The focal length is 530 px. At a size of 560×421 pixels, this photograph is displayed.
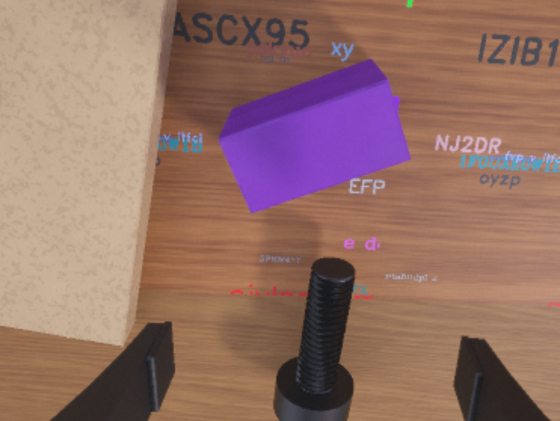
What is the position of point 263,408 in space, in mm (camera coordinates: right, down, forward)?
(-9, 108, 291)

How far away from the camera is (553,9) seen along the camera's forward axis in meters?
0.200

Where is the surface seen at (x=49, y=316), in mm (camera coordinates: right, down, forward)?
(-101, 47, 242)

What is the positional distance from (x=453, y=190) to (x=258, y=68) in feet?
0.329

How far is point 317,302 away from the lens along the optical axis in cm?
22.8

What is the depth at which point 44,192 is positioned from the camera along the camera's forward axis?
0.712ft

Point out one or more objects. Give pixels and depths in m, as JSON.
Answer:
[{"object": "bolt", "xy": [316, 381], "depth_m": 0.244}, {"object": "box", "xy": [6, 83], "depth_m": 0.200}, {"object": "block", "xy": [314, 136], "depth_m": 0.179}]

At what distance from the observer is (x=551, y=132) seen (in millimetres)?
220

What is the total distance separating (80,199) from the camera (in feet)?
0.715

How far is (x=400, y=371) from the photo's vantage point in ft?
0.913

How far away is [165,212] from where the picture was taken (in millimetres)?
242

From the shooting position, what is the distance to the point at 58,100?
201mm
